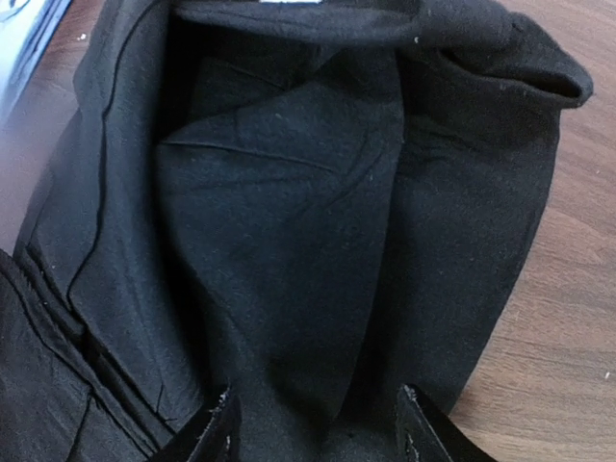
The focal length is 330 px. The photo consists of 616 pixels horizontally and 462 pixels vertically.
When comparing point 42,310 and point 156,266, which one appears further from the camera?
point 42,310

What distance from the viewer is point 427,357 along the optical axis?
0.347ft

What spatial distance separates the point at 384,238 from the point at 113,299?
0.13 metres

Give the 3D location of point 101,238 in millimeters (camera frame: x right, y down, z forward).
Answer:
(-108, 5, 143)

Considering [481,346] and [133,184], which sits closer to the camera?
[481,346]

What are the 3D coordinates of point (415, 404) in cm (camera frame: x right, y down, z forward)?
(2.8, 4.8, 7.8)

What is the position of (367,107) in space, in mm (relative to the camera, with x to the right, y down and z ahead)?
(21, -47, 118)

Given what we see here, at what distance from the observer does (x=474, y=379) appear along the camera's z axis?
0.341 feet

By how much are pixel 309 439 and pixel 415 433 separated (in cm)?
5.2

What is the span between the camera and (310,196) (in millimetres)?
123

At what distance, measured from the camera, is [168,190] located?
5.27 inches

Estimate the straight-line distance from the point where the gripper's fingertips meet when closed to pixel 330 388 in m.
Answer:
0.02

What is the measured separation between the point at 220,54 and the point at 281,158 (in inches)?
2.64

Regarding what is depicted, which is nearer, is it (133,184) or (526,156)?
(526,156)

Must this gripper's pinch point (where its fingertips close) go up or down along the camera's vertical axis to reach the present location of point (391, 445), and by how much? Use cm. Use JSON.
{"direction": "down", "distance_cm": 2.8}

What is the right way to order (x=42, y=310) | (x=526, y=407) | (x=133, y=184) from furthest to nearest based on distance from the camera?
1. (x=42, y=310)
2. (x=133, y=184)
3. (x=526, y=407)

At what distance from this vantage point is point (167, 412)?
0.12m

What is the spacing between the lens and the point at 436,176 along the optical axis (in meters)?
0.11

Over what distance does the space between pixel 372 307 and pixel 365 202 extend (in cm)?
3.8

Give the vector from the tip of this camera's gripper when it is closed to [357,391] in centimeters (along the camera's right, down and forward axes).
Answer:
(1.5, 0.6, 1.8)

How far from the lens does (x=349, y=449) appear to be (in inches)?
4.20

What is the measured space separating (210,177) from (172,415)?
0.11 metres

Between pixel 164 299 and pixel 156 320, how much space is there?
0.034 ft

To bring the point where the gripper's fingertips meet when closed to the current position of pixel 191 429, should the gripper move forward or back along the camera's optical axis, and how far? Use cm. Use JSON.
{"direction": "back", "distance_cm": 2.7}

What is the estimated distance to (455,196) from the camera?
0.361 feet

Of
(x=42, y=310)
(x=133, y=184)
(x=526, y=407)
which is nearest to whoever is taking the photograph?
(x=526, y=407)

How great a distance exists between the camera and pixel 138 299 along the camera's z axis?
5.11 inches
